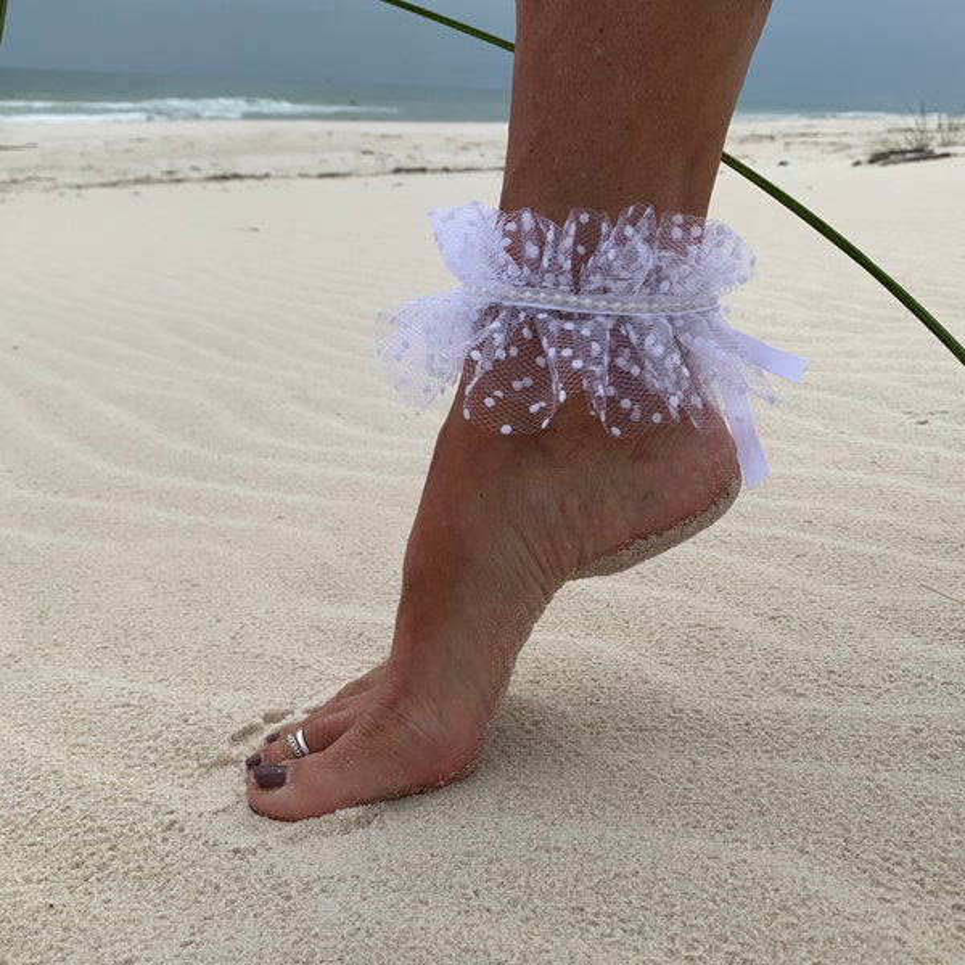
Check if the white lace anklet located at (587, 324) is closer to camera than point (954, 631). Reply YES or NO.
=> YES
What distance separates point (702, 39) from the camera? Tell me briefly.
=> In camera coordinates, point (702, 39) has a depth of 22.3 inches.
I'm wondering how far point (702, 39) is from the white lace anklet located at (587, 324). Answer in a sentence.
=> The vector from the white lace anklet located at (587, 324) to point (702, 39) has a length of 3.9 inches.
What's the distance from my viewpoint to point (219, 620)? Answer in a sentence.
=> From where the picture was taken, point (219, 620) is about 30.1 inches away.
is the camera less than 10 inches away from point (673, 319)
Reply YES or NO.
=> NO
